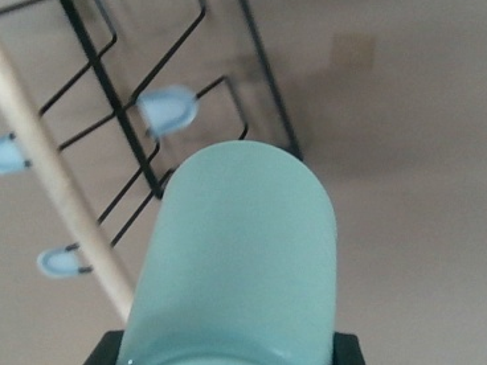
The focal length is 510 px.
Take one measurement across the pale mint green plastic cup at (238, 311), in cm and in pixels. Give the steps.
True size ≈ 5.5 cm
Edges: (134, 307), (334, 316)
Size in the image = sqrt((334 - 134)^2 + (316 - 307)^2) = 200 px
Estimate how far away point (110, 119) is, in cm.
42.0
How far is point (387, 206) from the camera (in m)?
0.407
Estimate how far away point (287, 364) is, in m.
0.121
